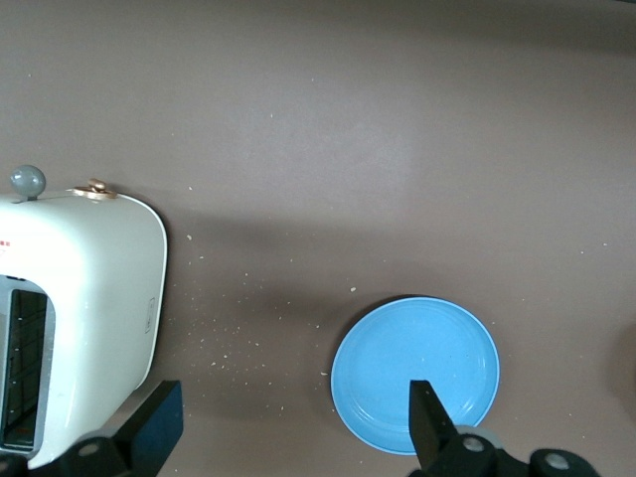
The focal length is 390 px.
Poking the toaster so it moves away from the image's vertical centre line: right or left side?
[A] right
[B] left
Answer:
[A] right
Pushing the toaster rightward: does that bring it nearer the image centre?
[A] yes
[B] no
Answer:
[A] yes
